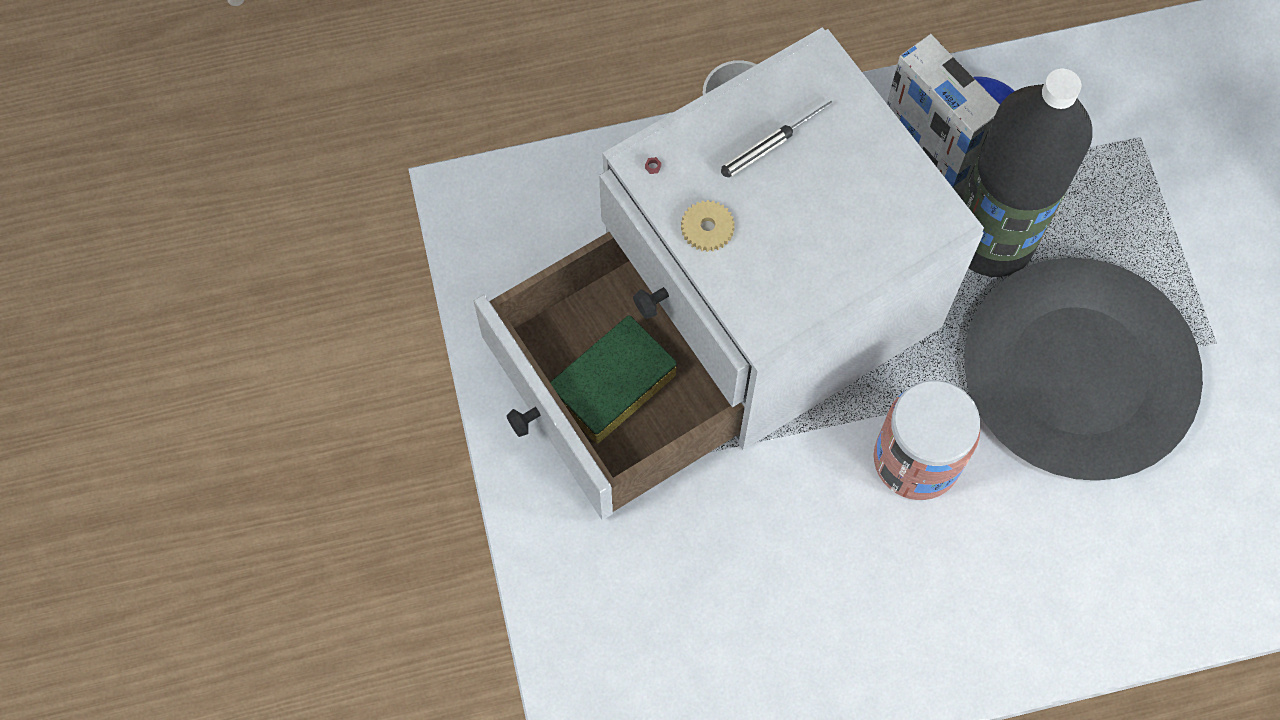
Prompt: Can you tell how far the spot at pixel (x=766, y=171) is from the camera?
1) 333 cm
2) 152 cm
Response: 2)

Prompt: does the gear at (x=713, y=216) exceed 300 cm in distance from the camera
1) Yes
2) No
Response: 2)

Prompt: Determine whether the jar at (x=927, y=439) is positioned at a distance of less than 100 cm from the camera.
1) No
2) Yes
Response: 1)

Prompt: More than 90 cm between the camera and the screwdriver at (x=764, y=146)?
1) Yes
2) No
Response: 1)

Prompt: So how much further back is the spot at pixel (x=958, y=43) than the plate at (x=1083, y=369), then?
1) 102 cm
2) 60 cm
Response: 1)

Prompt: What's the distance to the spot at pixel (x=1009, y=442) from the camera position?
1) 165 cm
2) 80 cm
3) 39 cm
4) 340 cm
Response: 1)

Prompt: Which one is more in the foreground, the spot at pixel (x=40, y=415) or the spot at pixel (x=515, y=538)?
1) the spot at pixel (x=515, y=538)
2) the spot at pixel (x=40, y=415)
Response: 1)

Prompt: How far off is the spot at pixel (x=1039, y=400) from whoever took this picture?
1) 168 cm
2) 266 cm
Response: 1)

